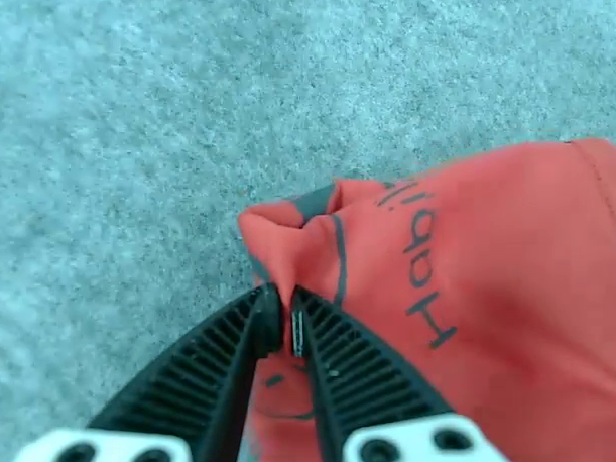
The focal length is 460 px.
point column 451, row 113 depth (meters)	0.21
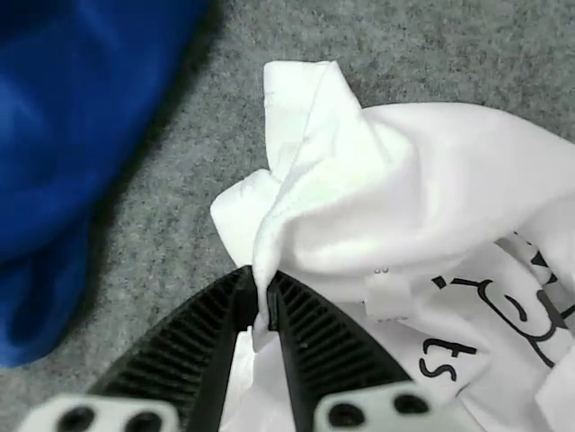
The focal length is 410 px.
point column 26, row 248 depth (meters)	0.14
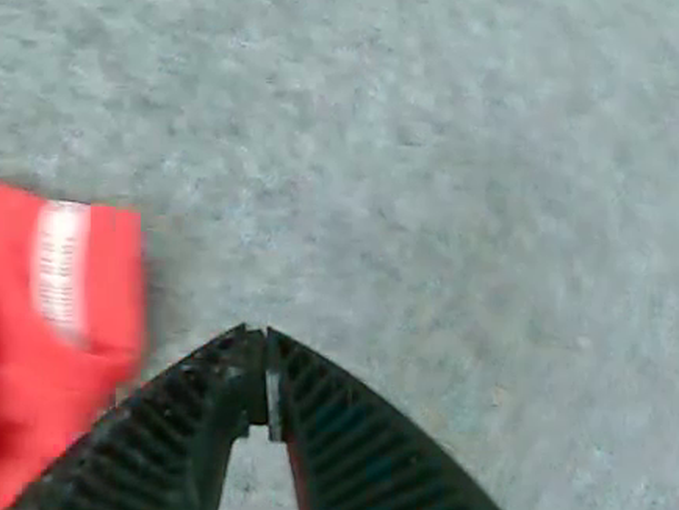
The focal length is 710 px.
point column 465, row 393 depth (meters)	0.31
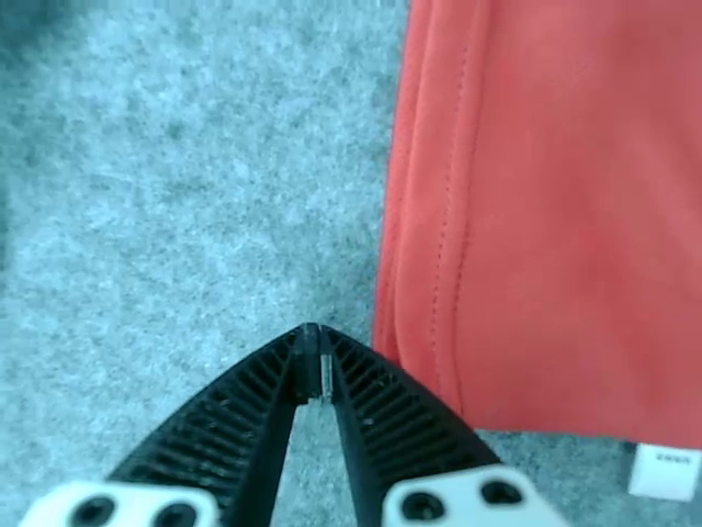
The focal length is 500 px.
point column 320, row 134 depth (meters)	0.12
